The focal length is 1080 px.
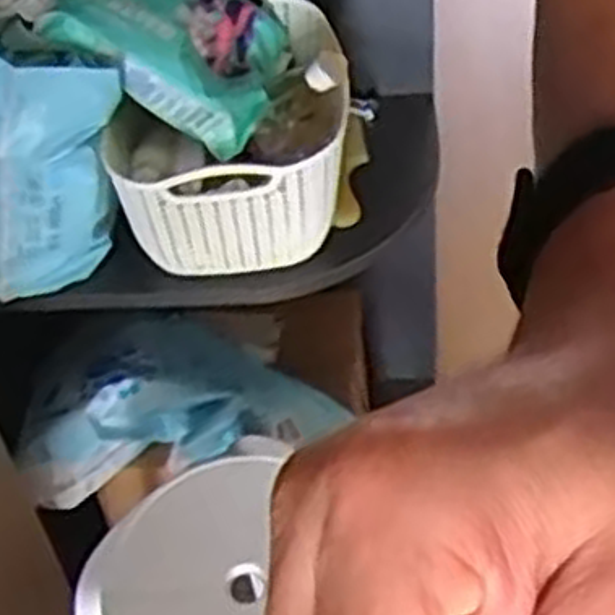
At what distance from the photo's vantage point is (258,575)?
1025mm

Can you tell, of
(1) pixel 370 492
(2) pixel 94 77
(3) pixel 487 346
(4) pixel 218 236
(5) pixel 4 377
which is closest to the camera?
(1) pixel 370 492

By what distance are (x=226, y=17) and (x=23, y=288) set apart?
324mm

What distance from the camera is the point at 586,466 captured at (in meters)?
0.194

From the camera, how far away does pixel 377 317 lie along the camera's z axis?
141.7 cm

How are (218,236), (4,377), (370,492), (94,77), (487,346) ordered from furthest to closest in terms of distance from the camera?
1. (4,377)
2. (487,346)
3. (218,236)
4. (94,77)
5. (370,492)

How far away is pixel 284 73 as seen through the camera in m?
1.098

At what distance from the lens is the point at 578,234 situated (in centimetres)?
26.6

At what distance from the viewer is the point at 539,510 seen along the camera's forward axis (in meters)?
0.191

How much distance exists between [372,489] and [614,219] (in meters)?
0.108

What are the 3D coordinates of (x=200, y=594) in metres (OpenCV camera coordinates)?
(-0.096, 0.253, 1.003)

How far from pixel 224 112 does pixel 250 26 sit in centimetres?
12.4

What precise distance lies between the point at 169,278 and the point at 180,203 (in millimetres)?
121

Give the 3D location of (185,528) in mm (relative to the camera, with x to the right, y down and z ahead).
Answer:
(-113, 202, 1033)

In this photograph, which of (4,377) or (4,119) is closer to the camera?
(4,119)

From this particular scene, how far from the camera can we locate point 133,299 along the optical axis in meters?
1.050

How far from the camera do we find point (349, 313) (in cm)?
139.6

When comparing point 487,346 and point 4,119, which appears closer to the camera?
point 4,119

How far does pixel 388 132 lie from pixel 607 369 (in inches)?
39.56

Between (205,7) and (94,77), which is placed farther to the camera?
(205,7)

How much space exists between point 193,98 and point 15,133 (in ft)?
0.541

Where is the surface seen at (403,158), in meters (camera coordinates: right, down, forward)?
(0.110, -0.172, 1.235)

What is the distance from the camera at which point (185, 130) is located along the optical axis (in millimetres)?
993
